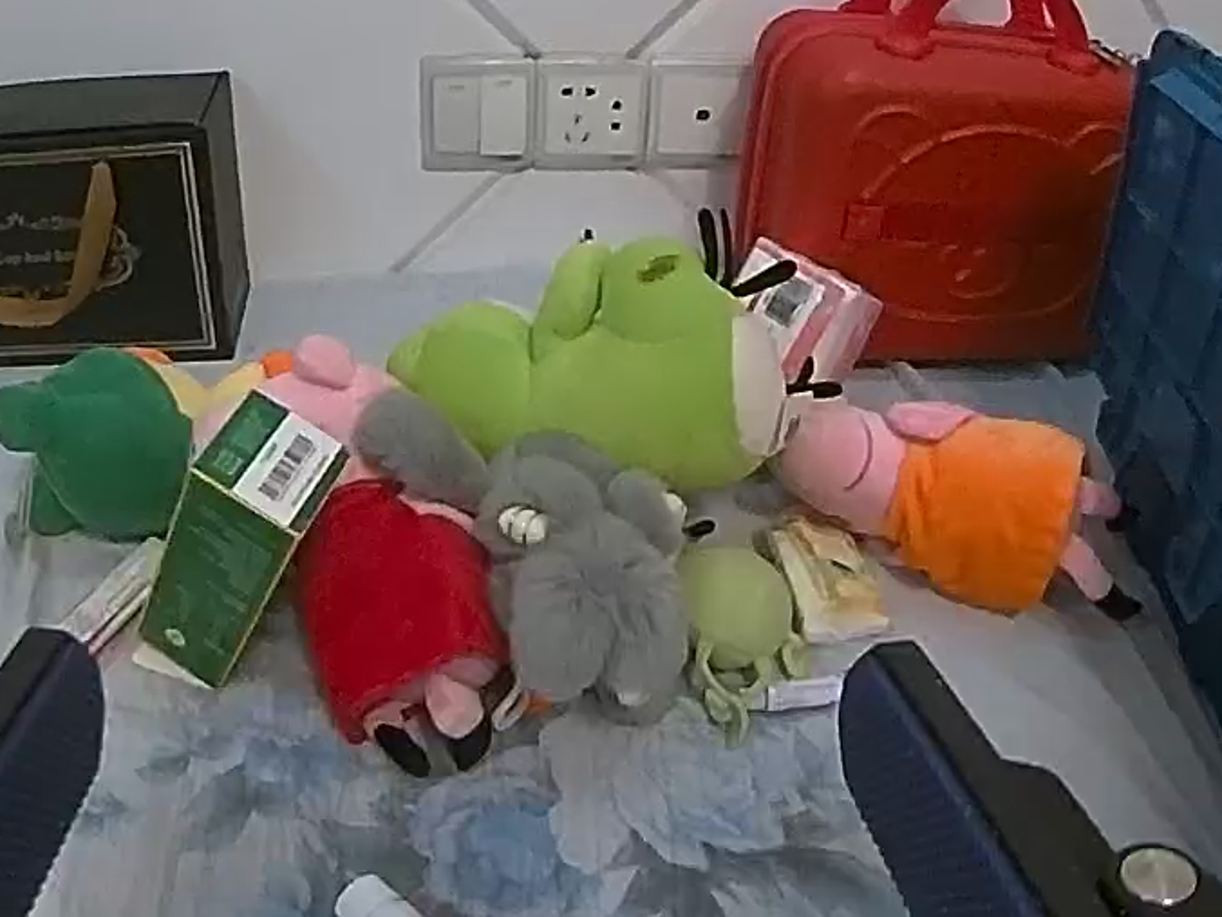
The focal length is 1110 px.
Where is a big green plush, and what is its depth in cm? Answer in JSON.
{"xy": [613, 366], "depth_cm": 51.0}
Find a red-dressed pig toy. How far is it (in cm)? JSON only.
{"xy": [405, 619], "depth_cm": 47.3}
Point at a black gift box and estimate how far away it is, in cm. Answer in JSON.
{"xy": [40, 217], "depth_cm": 65.9}
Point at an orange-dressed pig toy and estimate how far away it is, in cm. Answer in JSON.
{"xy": [962, 492], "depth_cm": 52.4}
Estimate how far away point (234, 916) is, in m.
0.431
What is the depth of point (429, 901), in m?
0.439
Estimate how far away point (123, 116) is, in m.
0.661
